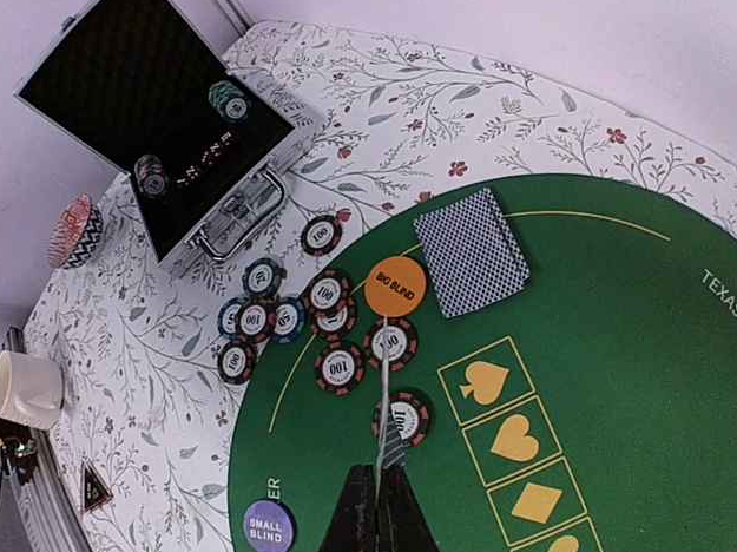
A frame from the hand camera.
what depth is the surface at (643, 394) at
~21.2 centimeters
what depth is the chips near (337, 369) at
~29.4 centimeters
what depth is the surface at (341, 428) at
~27.8 centimeters
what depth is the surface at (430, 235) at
~30.5 centimeters
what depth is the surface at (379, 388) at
~28.0 centimeters
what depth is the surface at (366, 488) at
~7.9 centimeters
